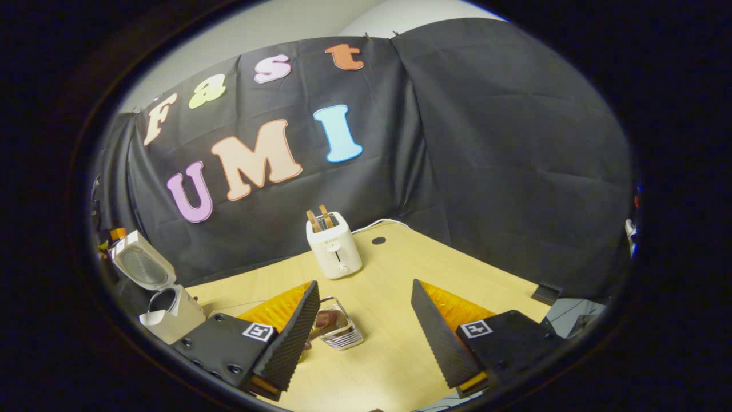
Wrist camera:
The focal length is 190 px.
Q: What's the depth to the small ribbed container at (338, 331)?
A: 24.7 cm.
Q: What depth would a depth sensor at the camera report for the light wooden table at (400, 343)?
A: 27.5 cm.
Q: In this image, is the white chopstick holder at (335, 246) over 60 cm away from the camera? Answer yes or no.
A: No.
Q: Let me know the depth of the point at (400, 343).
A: 27.3 cm.
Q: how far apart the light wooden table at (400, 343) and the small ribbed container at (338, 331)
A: 13.9 cm.
